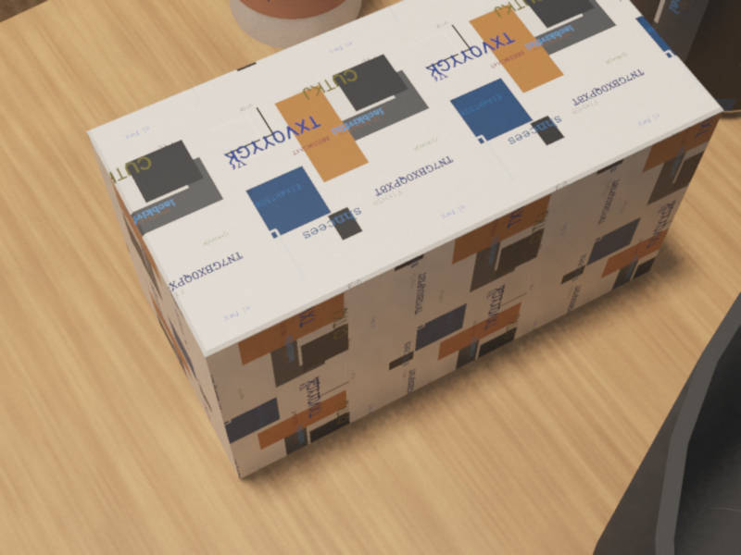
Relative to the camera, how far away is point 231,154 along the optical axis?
0.262 m

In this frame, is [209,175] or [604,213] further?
[604,213]

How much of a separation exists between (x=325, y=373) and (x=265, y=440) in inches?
1.16

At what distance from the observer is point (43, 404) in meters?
0.318

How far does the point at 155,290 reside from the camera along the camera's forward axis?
0.288 m

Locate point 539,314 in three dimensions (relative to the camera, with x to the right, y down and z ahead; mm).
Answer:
(48, 10, 321)

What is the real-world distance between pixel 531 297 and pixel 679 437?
116 millimetres

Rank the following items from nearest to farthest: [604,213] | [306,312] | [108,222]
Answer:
[306,312] → [604,213] → [108,222]

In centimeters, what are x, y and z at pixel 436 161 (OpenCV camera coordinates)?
(1.5, -2.7, 26.2)

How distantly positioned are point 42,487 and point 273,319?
0.105m

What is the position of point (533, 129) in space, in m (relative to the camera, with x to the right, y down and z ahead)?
(0.038, -0.035, 0.266)

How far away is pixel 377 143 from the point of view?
0.264 metres

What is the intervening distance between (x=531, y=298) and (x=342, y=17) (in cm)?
12.5

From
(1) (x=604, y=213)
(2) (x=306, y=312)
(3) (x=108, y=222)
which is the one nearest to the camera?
(2) (x=306, y=312)

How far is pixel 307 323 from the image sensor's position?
0.250 m

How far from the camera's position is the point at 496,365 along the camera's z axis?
12.80 inches

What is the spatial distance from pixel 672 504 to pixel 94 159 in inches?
9.06

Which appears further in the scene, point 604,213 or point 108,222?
point 108,222

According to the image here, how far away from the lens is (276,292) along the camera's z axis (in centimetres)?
24.5

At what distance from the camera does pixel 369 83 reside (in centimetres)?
27.2

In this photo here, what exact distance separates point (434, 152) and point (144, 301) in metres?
0.114

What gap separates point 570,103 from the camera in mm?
270
